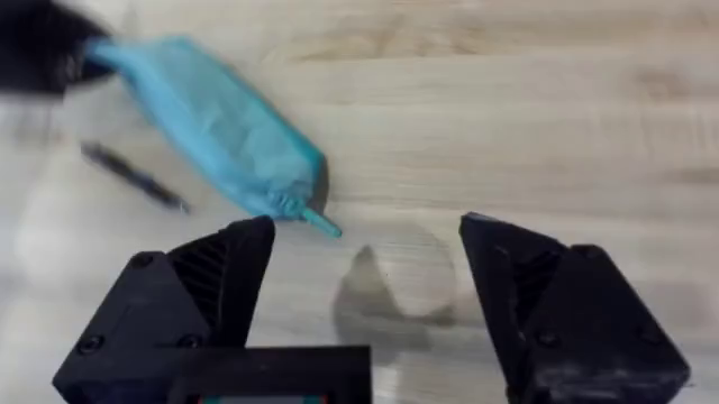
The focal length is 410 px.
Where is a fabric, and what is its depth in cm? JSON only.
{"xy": [255, 157], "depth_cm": 30.2}
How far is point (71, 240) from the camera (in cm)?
40.2
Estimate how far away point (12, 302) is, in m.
0.399
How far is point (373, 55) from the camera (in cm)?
37.5
